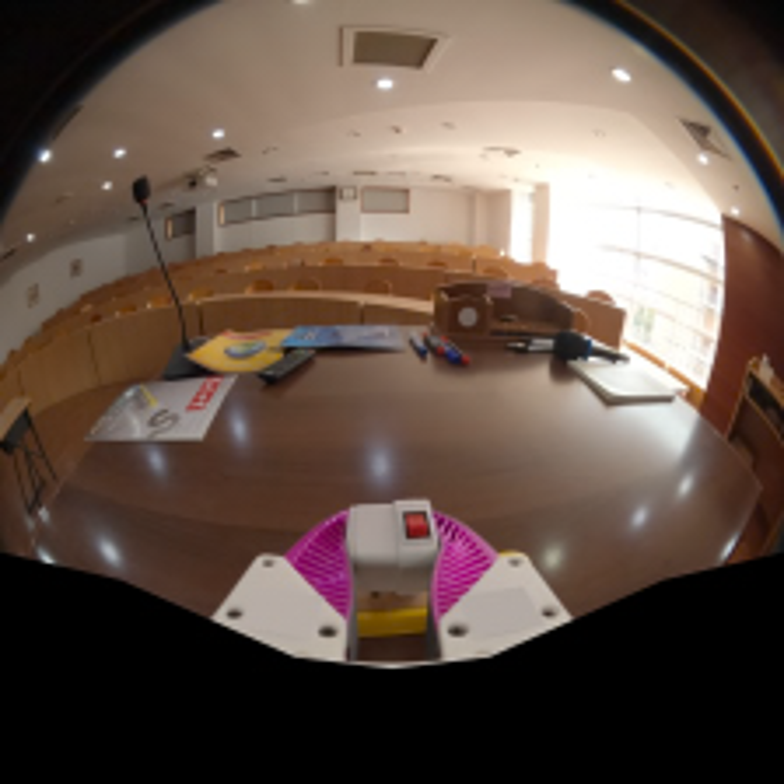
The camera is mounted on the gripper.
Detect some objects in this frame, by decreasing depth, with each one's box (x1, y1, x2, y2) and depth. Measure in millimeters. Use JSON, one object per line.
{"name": "wooden desk organizer", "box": [434, 280, 588, 340], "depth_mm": 836}
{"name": "blue book", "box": [280, 326, 406, 350], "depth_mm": 735}
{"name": "black microphone", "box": [508, 329, 630, 364], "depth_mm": 649}
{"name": "yellow book", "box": [189, 329, 290, 374], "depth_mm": 642}
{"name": "black remote control", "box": [259, 350, 315, 385], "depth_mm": 592}
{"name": "black microphone", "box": [133, 175, 210, 382], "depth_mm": 534}
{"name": "white notebook", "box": [567, 360, 676, 402], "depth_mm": 526}
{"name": "white magazine", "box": [88, 374, 234, 441], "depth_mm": 408}

